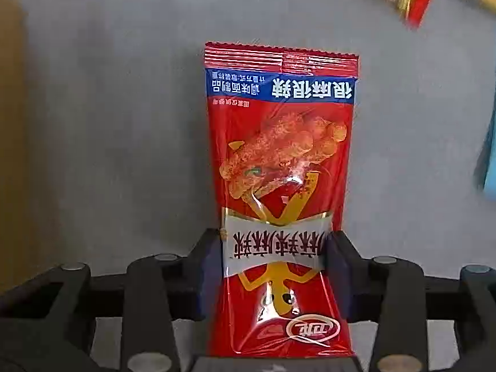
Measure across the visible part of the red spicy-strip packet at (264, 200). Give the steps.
Physical span ≈ 4.7 cm
Opposite edges: (216, 199), (343, 203)
Span in the image = √((343 − 216)² + (203 − 199)²) = 127 px
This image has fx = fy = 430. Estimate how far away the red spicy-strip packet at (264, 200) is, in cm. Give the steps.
Distance = focal length × physical span / span in the image = 430 × 4.7 / 127 = 15.9 cm
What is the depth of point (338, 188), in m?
0.16
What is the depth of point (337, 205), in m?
0.16
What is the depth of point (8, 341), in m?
0.06
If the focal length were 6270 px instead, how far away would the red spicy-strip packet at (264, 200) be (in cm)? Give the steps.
Distance = focal length × physical span / span in the image = 6270 × 4.7 / 127 = 232.0 cm
